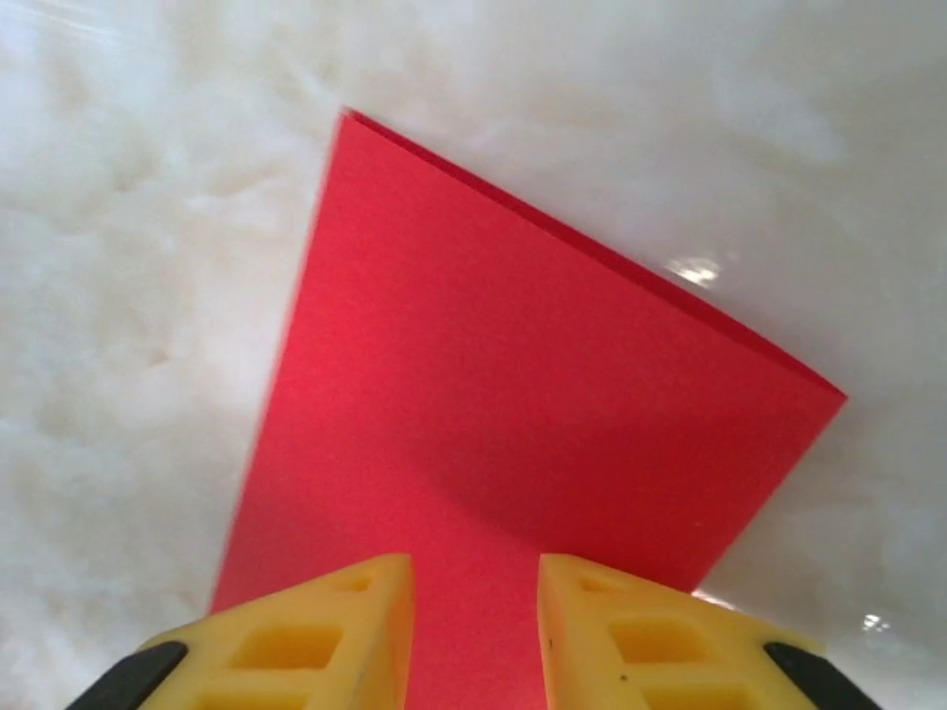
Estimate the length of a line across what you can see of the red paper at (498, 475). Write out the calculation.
Physical span ≈ 9.3 cm
Edge pixels: (283, 359), (696, 582)
Apparent span = sqrt((696 - 283)^2 + (582 - 359)^2) = 469 px
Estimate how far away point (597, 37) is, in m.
0.09
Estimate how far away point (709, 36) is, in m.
0.08
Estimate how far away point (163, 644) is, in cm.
6.4
